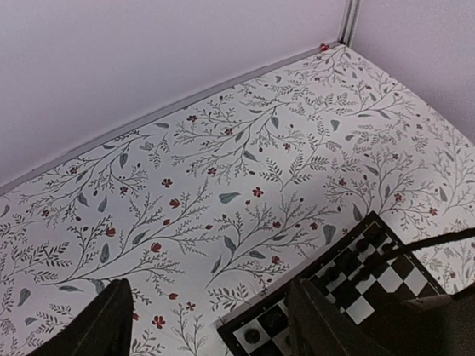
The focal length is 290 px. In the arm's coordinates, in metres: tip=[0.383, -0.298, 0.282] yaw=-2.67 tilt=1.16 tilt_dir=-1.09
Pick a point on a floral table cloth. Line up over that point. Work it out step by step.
Floral table cloth: pixel (197, 206)
Going straight down, the gripper lands at: (216, 338)
Gap right in the picture: about -0.024 m
Gap up in the picture: about 0.188 m
Picture right, in the arm's axes = (cos(yaw), sin(yaw)) = (cos(-2.67), sin(-2.67)) = (-0.891, -0.454)
Picture up, in the arm's axes = (-sin(yaw), cos(yaw)) = (0.454, -0.891)
Move = gap right * picture right + gap up * picture up = -0.024 * (-0.891, -0.454) + 0.188 * (0.454, -0.891) = (0.107, -0.157) m
New position = tip + move = (0.383, -0.298) + (0.107, -0.157) = (0.490, -0.455) m
Distance to move = sqrt(0.107^2 + (-0.157)^2) = 0.190 m
Lined up before the move (within 0.02 m)? 0.190 >= 0.02, so no
